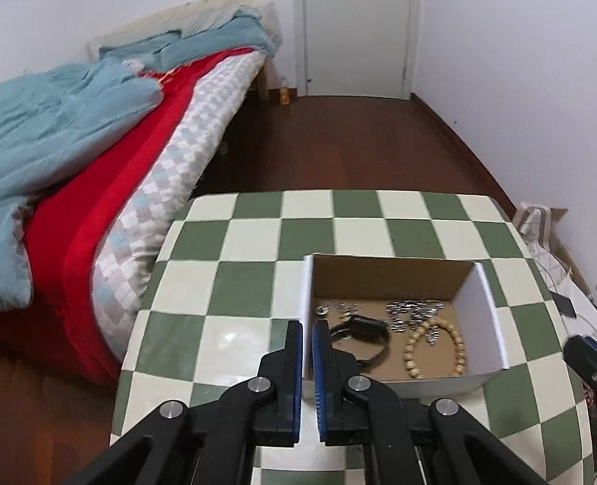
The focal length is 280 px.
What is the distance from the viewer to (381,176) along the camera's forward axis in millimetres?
1264

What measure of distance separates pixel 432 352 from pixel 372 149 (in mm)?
1372

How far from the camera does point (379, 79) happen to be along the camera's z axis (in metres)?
1.964

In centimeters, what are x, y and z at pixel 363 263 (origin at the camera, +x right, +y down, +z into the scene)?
(6.4, 2.1, 27.0)

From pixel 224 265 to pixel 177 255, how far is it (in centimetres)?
7.6

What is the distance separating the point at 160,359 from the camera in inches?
10.48

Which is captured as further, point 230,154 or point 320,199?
point 230,154

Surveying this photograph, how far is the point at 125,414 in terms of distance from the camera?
0.218 m

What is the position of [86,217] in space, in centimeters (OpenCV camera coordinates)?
(-34.2, -4.4, 36.3)

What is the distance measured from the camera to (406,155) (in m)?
1.409

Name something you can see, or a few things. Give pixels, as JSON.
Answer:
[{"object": "bead bracelet", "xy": [437, 349]}]

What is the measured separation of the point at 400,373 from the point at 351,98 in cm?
224.7

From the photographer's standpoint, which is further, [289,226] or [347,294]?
[289,226]

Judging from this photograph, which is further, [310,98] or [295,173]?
[310,98]

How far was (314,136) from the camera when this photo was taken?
61.44 inches

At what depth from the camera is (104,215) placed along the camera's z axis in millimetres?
374

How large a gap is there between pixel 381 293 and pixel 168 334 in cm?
24.7

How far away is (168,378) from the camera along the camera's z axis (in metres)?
0.251
